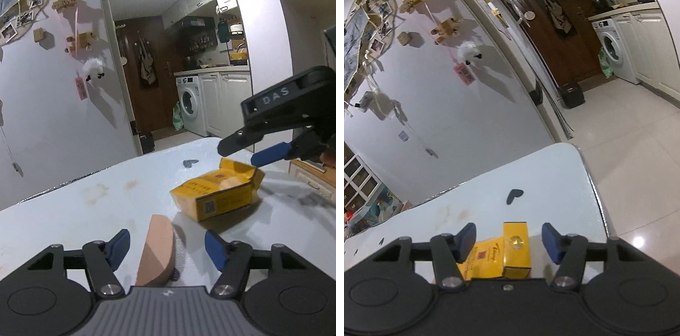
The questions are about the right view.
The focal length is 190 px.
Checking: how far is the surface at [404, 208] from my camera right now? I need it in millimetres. 1216
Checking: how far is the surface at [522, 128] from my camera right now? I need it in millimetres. 871
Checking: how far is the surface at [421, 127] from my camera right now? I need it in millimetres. 894
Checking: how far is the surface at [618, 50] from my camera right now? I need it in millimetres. 1634
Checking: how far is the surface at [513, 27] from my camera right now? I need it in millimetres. 1952
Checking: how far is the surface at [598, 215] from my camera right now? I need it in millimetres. 168
